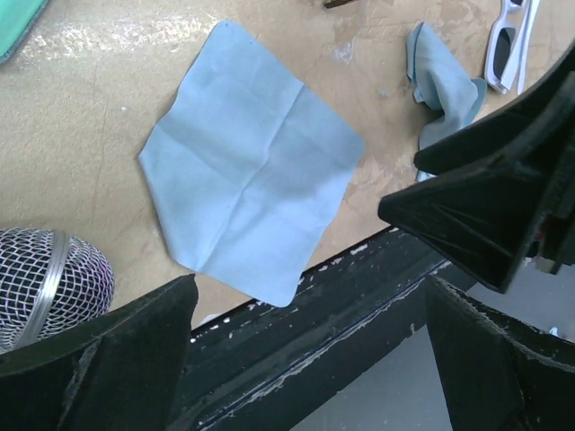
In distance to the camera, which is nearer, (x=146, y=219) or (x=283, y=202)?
(x=146, y=219)

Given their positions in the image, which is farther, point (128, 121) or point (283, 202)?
point (283, 202)

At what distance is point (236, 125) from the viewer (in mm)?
230

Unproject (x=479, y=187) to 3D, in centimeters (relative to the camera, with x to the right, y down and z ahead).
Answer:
(8.6, -1.3, 16.5)

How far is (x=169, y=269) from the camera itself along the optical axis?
8.85 inches

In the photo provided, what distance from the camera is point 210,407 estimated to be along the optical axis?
25.1 centimetres

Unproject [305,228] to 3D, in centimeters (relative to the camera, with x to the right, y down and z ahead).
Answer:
(1.4, 0.9, 27.2)

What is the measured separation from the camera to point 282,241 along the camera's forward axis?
0.263 metres

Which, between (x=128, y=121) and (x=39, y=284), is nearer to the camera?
(x=39, y=284)

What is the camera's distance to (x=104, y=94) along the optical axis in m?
0.192

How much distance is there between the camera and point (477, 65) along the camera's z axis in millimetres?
352

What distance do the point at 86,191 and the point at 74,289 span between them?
57 millimetres

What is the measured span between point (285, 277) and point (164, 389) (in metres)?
0.151

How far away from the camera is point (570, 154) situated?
12.6cm

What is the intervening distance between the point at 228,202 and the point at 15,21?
0.122 meters

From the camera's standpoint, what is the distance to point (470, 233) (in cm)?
17.9

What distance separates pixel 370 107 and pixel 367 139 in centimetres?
2.4
